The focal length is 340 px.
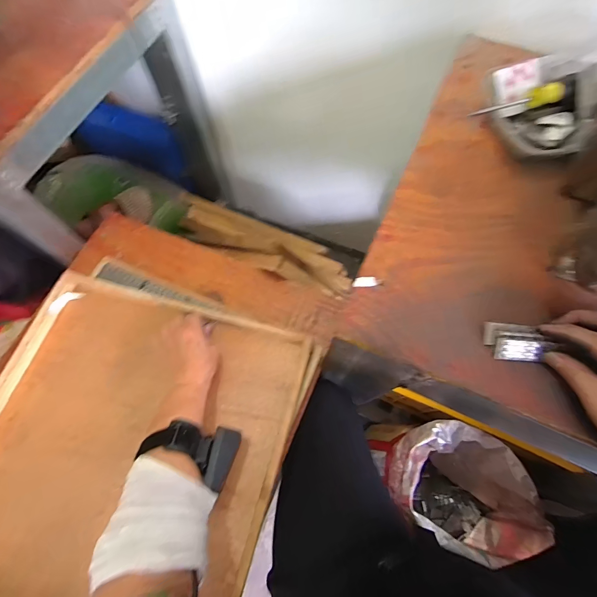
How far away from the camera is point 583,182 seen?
0.376m

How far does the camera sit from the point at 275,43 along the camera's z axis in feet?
2.247

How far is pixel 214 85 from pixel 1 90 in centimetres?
41.8

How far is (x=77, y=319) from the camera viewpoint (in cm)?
51.4

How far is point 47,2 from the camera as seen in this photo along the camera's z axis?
0.569 metres

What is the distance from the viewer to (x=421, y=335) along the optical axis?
1.061 ft

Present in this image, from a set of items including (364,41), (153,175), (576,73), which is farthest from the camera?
(153,175)

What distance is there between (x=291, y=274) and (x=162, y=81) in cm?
53.3

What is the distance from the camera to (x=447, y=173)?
404 millimetres

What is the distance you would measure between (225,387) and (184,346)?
0.093 meters

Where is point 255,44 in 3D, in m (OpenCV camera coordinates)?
(-0.090, -0.525, 0.694)

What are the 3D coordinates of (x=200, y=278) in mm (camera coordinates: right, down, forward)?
(-180, -36, 615)

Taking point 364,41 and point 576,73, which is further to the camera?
point 364,41

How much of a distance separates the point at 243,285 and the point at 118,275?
204 millimetres

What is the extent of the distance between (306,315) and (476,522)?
656 mm

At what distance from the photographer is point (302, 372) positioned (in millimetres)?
468

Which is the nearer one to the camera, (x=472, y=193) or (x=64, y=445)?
(x=472, y=193)

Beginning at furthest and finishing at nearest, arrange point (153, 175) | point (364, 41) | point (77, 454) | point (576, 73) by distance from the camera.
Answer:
point (153, 175), point (364, 41), point (77, 454), point (576, 73)

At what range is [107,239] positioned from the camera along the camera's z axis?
637mm

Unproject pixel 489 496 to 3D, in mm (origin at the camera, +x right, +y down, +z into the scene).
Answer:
(402, 417, 710)

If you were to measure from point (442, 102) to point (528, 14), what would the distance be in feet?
0.709

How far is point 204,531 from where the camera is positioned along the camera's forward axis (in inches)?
13.03
